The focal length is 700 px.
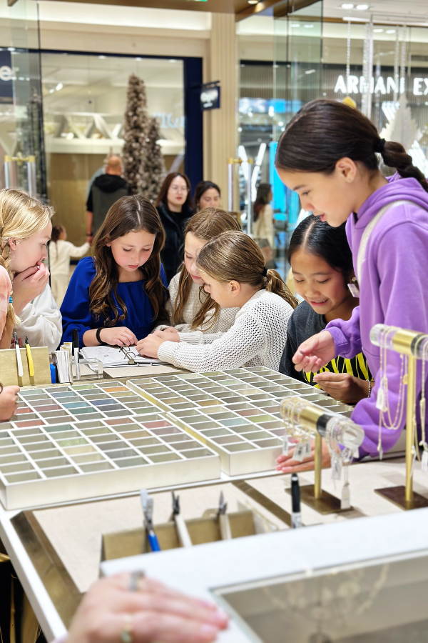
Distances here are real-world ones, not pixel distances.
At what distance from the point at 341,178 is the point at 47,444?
78cm

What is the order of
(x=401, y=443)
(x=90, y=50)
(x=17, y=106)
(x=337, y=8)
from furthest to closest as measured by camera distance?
(x=90, y=50) > (x=337, y=8) > (x=17, y=106) > (x=401, y=443)

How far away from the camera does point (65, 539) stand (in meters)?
1.08

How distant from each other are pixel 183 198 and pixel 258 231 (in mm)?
1888

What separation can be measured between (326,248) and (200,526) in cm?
120

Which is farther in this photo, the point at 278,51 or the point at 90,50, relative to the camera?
the point at 90,50

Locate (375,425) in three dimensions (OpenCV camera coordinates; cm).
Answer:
(29, 19, 128)

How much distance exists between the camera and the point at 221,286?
2508mm

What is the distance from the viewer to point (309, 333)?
7.38 ft

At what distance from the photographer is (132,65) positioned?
27.6 feet

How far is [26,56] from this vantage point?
478 centimetres

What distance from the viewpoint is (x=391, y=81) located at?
6938mm

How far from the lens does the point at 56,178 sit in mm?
8430

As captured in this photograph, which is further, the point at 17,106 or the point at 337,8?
the point at 337,8

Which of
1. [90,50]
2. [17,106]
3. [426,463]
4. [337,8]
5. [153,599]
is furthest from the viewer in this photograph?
[90,50]

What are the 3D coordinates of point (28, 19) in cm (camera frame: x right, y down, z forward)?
(-126, -205, 476)

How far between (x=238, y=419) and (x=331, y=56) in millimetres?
5787

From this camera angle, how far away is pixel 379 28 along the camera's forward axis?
680 centimetres

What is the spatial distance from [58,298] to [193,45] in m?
3.65

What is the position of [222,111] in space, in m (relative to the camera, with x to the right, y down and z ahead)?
(0.11, -2.51, 8.40)

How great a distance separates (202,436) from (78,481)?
1.05 feet

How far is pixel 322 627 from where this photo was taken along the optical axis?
0.74 meters

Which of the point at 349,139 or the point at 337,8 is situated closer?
the point at 349,139
